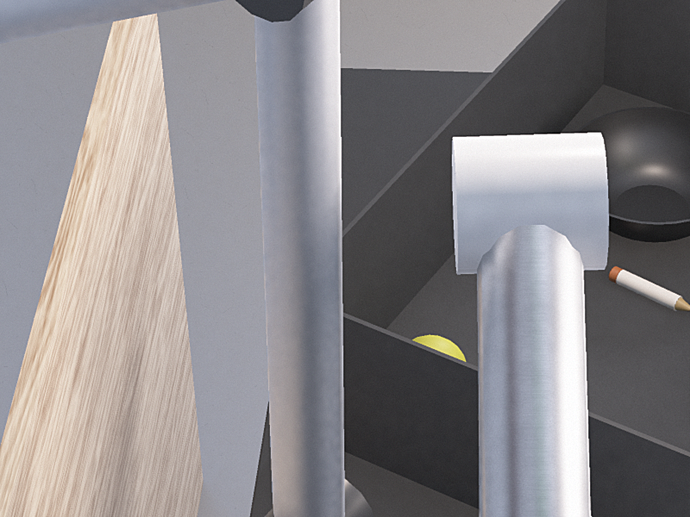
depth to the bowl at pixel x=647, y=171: 2.63 meters
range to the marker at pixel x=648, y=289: 2.50 meters
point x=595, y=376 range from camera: 2.43 meters
